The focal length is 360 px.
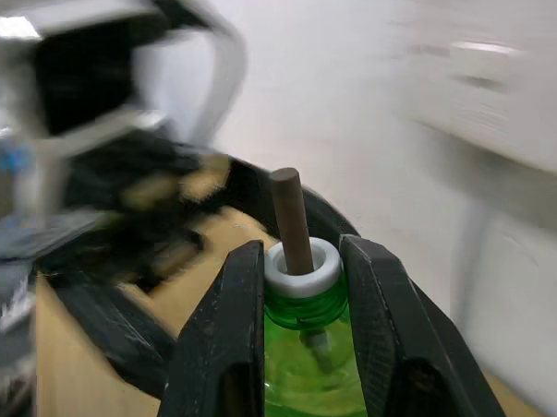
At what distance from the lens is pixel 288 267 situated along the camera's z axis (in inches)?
3.56

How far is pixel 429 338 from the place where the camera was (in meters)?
0.062

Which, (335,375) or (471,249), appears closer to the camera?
(335,375)

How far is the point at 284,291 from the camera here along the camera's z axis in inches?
3.39

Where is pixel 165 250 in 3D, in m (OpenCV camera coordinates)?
(-0.045, 0.017, 0.143)

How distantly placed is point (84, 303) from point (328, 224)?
8.4 centimetres

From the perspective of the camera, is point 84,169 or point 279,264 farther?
point 84,169

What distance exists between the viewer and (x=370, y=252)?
86mm

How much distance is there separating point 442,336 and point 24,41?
0.129 meters

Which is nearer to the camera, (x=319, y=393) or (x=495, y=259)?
(x=319, y=393)

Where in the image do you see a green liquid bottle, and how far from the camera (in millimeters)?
[300, 361], 92 millimeters

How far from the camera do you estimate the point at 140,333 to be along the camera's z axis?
3.95 inches

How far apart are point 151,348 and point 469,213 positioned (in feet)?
0.737

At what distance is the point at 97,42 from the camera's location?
0.109 metres

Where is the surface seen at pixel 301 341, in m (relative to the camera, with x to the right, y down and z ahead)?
(0.006, 0.034, 0.091)

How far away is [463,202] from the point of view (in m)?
0.246

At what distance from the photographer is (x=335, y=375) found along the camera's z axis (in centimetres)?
9.3

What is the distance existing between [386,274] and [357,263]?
0.037ft
